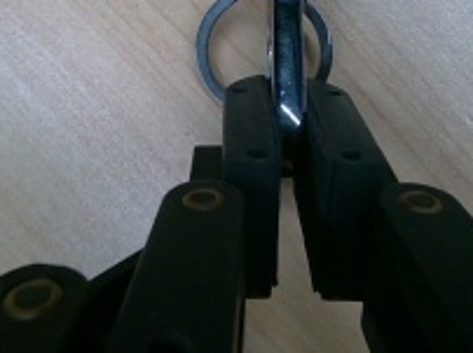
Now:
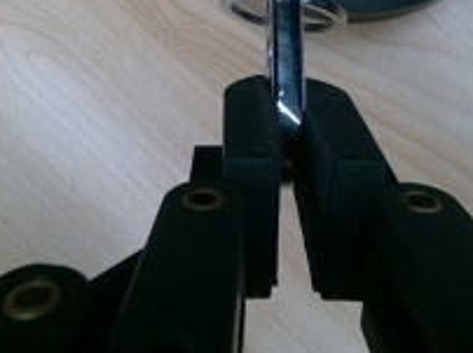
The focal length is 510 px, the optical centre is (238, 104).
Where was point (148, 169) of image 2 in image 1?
hidden
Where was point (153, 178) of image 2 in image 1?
hidden
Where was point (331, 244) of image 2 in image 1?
on the gripper
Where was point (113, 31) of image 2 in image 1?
out of view
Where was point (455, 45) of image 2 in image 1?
out of view
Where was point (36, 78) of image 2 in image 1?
out of view
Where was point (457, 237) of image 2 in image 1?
on the gripper
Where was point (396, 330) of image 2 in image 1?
on the gripper
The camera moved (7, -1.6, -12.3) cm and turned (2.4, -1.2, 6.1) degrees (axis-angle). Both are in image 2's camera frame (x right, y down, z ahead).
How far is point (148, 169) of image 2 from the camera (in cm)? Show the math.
Same point in image 1: hidden, so can't triangulate
Depth ~ 23.8 cm
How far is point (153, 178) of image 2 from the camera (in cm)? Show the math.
Same point in image 1: hidden, so can't triangulate
Depth ~ 23.8 cm
